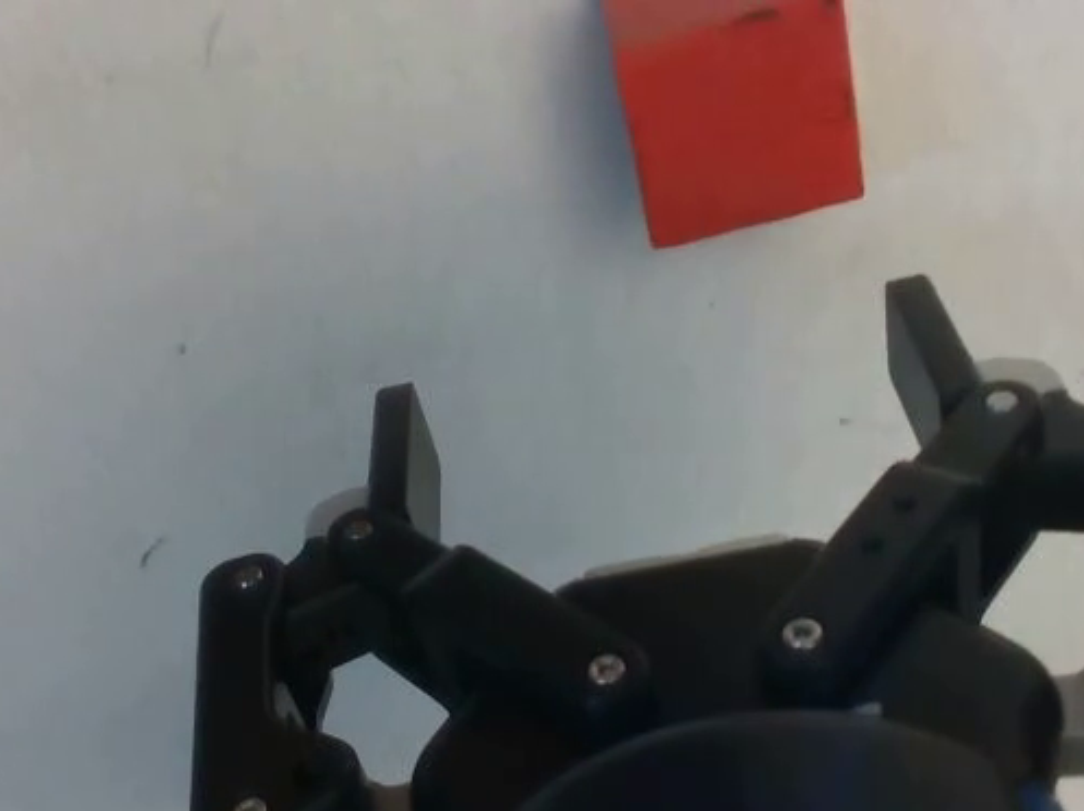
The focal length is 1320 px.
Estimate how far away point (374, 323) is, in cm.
37.8
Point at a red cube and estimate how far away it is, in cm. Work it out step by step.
Location: (736, 114)
Endpoints: (626, 125), (851, 83)
Span in pixels = √((851 - 626)² + (125 - 83)²) = 229 px
Real span ≈ 4.8 cm
Distance from the camera = focal length · real span / span in pixels = 1320 · 4.8 / 229 = 27.7 cm
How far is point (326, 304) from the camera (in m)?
0.38
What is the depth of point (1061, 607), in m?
0.45
